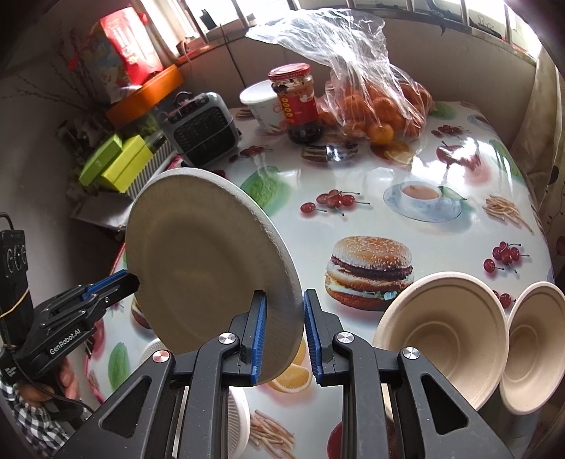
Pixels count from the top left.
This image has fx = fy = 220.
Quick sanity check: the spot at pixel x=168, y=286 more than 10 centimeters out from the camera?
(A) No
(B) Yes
(B)
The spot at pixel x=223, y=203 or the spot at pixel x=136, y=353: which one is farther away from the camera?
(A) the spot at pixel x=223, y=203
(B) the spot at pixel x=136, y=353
(B)
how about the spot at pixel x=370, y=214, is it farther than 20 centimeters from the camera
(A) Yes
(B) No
(A)
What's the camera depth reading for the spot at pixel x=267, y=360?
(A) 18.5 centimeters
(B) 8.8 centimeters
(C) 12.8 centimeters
(C)
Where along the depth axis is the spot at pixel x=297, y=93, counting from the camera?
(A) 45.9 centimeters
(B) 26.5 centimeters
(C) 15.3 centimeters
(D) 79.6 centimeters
(B)
